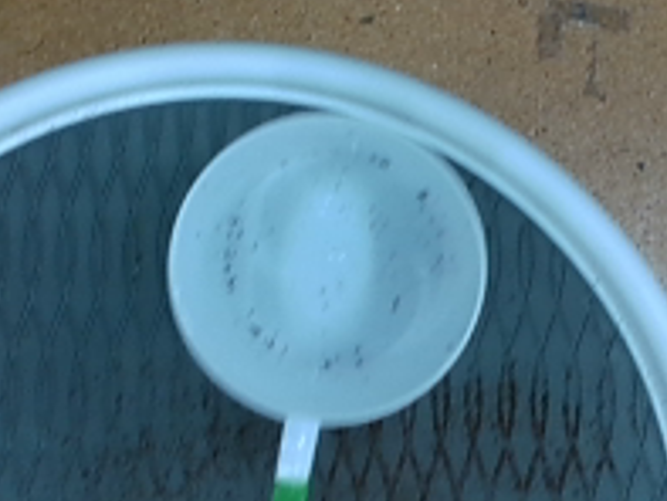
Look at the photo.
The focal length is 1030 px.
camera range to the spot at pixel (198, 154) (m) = 0.32
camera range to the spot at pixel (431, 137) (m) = 0.31
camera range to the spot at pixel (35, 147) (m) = 0.32
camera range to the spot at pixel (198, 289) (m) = 0.27
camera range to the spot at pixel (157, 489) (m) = 0.32
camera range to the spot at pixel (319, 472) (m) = 0.32
